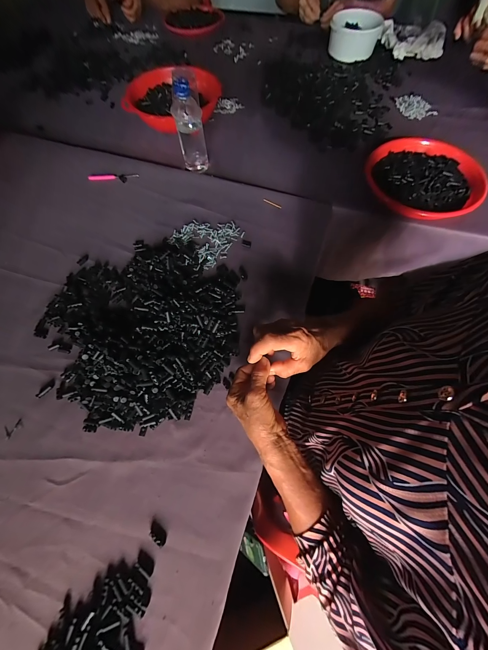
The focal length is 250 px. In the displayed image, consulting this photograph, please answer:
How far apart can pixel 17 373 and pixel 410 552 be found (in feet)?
1.851

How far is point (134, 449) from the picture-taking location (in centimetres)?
37.0

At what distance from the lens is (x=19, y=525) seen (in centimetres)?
33.6

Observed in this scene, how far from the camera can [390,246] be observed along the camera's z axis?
62.0 centimetres

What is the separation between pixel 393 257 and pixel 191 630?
80.8 centimetres

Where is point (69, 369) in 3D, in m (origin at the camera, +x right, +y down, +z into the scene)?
(-0.293, 0.075, 0.414)

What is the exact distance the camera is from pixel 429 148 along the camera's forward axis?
607mm

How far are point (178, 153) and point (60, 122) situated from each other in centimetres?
44.3

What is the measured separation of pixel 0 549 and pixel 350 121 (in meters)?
1.142

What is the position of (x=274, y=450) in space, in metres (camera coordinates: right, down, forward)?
(0.036, 0.147, 0.289)

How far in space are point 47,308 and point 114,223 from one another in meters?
0.219

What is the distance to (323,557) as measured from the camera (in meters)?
0.264

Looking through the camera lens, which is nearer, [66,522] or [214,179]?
[66,522]

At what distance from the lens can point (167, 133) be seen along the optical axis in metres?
0.649

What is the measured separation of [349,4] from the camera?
0.851m

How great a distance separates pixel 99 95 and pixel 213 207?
2.256ft

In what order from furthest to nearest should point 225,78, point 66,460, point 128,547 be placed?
point 225,78 → point 66,460 → point 128,547

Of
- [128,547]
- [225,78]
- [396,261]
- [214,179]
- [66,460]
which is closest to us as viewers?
[128,547]

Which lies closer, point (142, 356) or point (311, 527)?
point (311, 527)

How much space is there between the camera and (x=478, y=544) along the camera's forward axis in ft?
0.463

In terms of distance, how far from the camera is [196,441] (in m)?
0.374

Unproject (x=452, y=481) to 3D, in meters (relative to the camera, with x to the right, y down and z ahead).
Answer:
(0.135, 0.101, 0.159)

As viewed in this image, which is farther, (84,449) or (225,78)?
(225,78)
